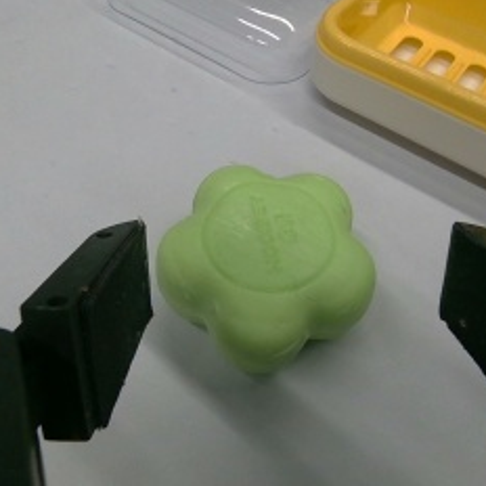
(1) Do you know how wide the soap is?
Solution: roughly 6.1cm
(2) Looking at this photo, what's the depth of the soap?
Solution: roughly 12.5cm
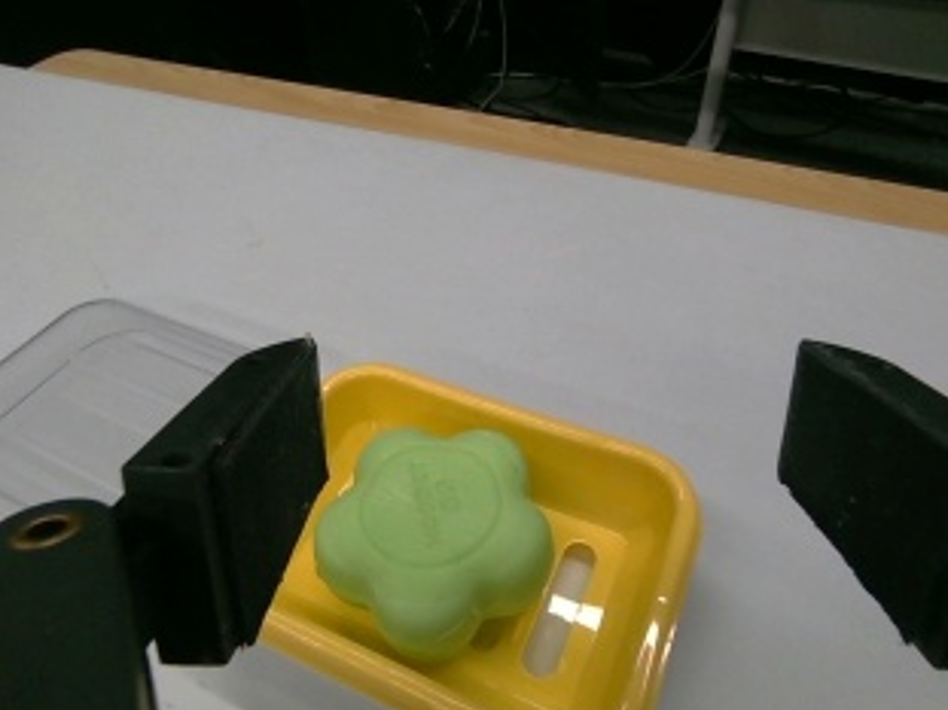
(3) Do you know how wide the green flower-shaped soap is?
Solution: roughly 6.0cm
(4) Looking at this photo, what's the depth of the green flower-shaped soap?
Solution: roughly 17.0cm
